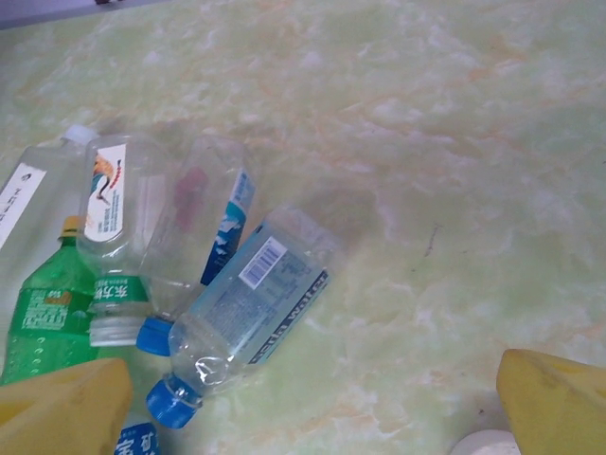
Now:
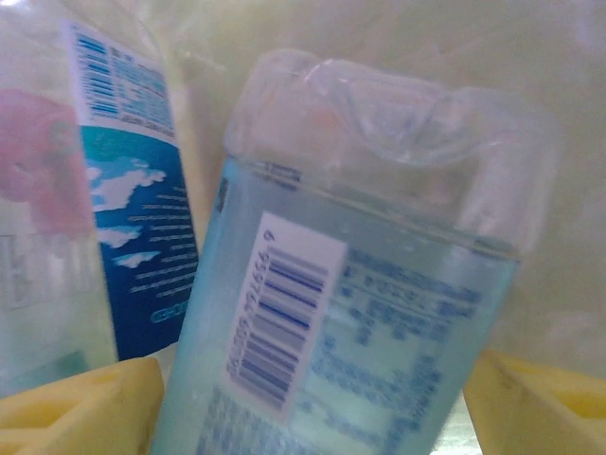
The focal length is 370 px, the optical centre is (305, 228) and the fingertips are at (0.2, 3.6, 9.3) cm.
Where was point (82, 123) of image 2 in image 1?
[229, 200]
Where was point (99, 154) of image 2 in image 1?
[229, 212]
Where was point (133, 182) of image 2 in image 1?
[232, 225]
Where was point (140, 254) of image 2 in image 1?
[224, 250]
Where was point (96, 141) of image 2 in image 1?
[230, 207]
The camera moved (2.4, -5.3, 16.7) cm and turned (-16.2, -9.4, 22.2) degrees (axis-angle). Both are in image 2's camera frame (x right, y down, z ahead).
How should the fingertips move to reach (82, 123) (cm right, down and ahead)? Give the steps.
Same point in image 1: (229, 200)
Lens distortion: small
Corrected for the turn = (229, 200) rotated by (16.2, 9.4, -22.2) degrees = (262, 115)
Disparity in x = 262 - 82 = 180 px
Pixels from centre = 262 - 305 = -43 px
Depth = (focal length * move right - pixels from centre * move ahead) / disparity = (370 * 2.4 - (-43) * 16.7) / 180 = (888 - (-718.1)) / 180 = 1606.1 / 180 = 8.9 cm
Right of the camera = (x - centre x) * depth / focal length = (82 - 305) * 8.9 / 370 = -5.4 cm
Down from the camera = (y - centre y) * depth / focal length = (123 - 228) * 8.9 / 370 = -2.5 cm
Offset = (right, down, depth) - fingertips = (-5.4, -2.5, 8.9) - (0.2, 3.6, 9.3) = (-5.6, -6.1, -0.4) cm
Between the fingers? no
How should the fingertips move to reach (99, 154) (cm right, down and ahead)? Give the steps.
Same point in image 1: (229, 212)
Lens distortion: small
Corrected for the turn = (229, 212) rotated by (16.2, 9.4, -22.2) degrees = (267, 127)
Disparity in x = 267 - 99 = 168 px
Pixels from centre = 267 - 305 = -38 px
Depth = (focal length * move right - pixels from centre * move ahead) / disparity = (370 * 2.4 - (-38) * 16.7) / 168 = (888 - (-634.6)) / 168 = 1522.6 / 168 = 9.1 cm
Right of the camera = (x - centre x) * depth / focal length = (99 - 305) * 9.1 / 370 = -5.1 cm
Down from the camera = (y - centre y) * depth / focal length = (154 - 228) * 9.1 / 370 = -1.8 cm
Offset = (right, down, depth) - fingertips = (-5.1, -1.8, 9.1) - (0.2, 3.6, 9.3) = (-5.3, -5.4, -0.2) cm
Between the fingers? no
